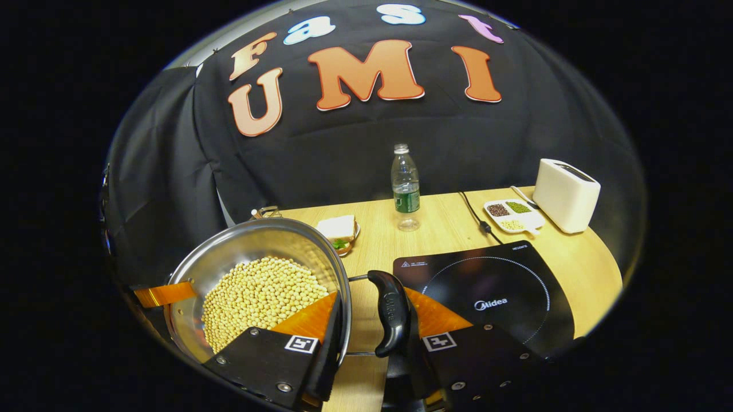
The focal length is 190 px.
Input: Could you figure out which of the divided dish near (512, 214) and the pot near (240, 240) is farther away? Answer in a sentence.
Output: From the camera's viewpoint, the farther of the divided dish near (512, 214) and the pot near (240, 240) is the divided dish.
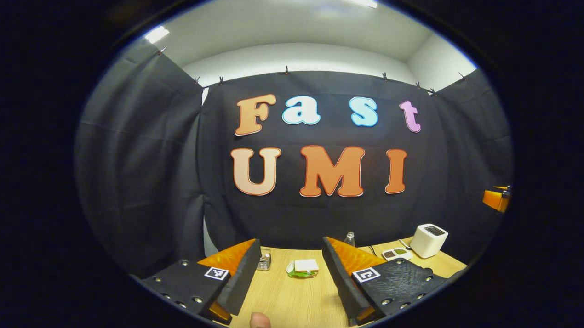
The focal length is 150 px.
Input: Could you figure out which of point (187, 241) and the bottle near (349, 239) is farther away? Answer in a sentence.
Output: From the camera's viewpoint, the farther of point (187, 241) and the bottle near (349, 239) is point (187, 241).
